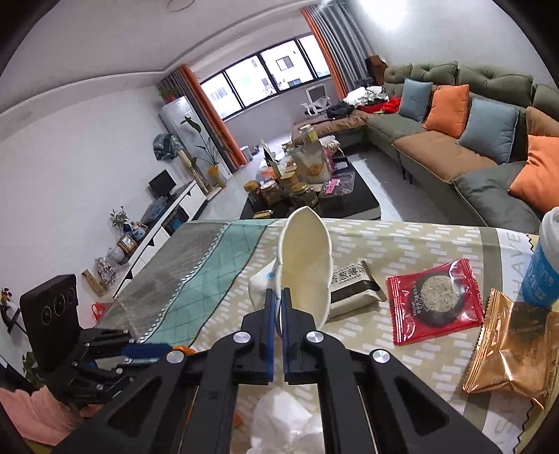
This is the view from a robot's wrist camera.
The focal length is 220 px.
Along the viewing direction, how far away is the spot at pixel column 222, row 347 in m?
0.071 m.
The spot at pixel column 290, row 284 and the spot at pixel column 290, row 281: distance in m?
Around 0.002 m.
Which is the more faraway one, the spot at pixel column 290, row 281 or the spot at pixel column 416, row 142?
The spot at pixel column 416, row 142 is farther.
